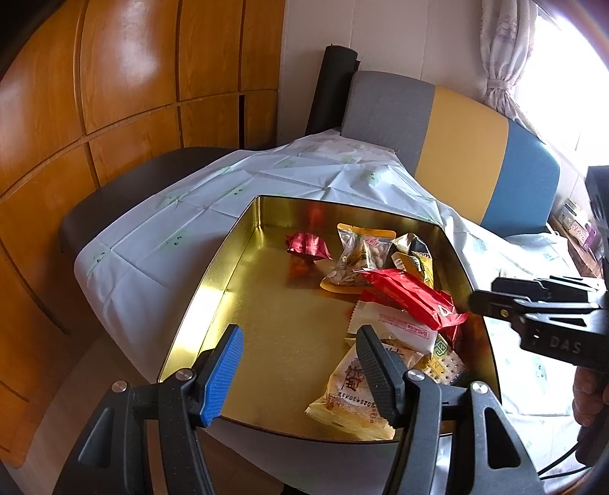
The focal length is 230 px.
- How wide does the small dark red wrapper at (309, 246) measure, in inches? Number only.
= 1.9
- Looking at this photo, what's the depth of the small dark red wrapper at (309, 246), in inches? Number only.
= 11.0
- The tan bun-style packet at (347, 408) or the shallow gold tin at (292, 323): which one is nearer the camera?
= tan bun-style packet
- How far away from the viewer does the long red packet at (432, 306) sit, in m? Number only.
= 0.183
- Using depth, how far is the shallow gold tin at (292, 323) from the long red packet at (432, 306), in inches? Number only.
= 5.3
